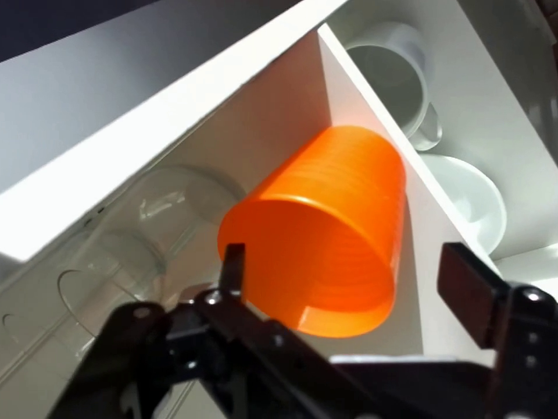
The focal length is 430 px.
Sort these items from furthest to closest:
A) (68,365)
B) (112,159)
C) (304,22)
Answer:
(68,365)
(304,22)
(112,159)

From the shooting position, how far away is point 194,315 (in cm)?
11.5

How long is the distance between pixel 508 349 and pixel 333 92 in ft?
0.51

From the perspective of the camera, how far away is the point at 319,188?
6.52 inches

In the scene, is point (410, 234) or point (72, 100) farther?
point (72, 100)

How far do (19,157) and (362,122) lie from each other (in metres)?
0.34

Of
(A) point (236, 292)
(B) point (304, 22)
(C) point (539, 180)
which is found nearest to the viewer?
(A) point (236, 292)

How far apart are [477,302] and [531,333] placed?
4.1 centimetres

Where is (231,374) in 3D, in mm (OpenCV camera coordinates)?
(-11, 39, 101)

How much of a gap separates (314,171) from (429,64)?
279 millimetres

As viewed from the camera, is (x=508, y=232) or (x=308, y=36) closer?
(x=308, y=36)

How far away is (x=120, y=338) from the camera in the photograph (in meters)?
0.10

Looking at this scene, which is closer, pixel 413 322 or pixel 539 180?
pixel 413 322

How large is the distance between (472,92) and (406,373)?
404 mm

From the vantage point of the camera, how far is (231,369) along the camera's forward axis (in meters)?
0.10

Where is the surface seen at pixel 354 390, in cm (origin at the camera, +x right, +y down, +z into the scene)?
(1.3, 3.2, 7.6)

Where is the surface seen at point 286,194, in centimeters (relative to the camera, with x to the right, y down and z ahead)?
(0.3, -0.6, 16.3)

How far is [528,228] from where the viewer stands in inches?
19.42

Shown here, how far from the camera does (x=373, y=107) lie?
0.706 ft

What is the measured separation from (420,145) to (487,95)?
9.4cm

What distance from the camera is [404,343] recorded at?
0.30 meters

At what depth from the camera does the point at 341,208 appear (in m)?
0.16

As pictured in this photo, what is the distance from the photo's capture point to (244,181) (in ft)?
0.87
